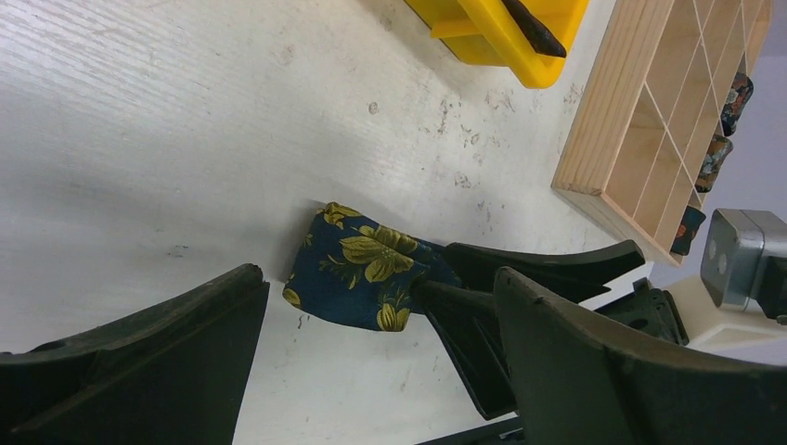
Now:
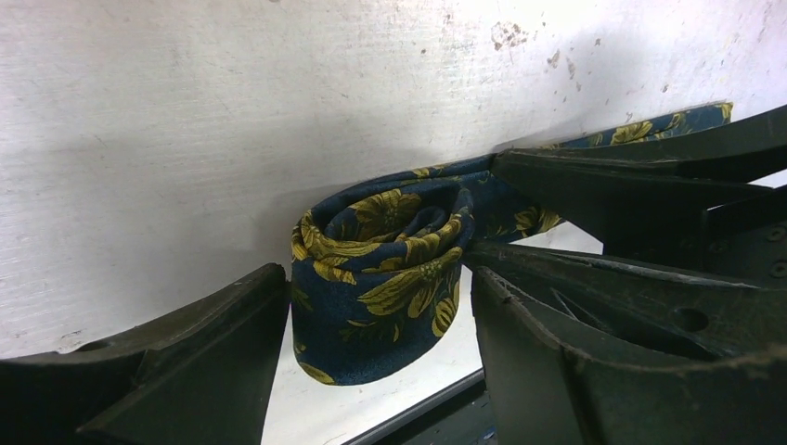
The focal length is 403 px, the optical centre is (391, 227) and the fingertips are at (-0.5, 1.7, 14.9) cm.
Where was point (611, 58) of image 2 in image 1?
[509, 220]
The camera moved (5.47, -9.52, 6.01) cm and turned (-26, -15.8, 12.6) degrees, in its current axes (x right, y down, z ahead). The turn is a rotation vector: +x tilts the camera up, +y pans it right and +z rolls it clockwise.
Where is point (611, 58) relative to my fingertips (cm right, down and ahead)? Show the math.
Match in image 1: (509, 220)
Lens distortion: small
Corrected for the turn = (509, 220) rotated by (26, 15.8, -12.6) degrees = (645, -45)
Parallax in y = -45 - 58 = -103 px
Pixels from centre = -45 - 227 = -272 px
Depth = (focal length * move down - pixels from centre * move ahead) / parallax = (403 * (-9.52) - (-272) * 6.01) / (-103) = (-3836.56 - (-1634.72)) / (-103) = -2201.84 / (-103) = 21.4 cm
Right of the camera: about 11.8 cm
Down from the camera: about -9.1 cm
From the fingertips = (right, down, depth) - fingertips = (11.8, -9.1, 21.4) - (-0.5, 1.7, 14.9) = (12.3, -10.8, 6.5) cm
If I closed now, would that point be between the fingertips? no
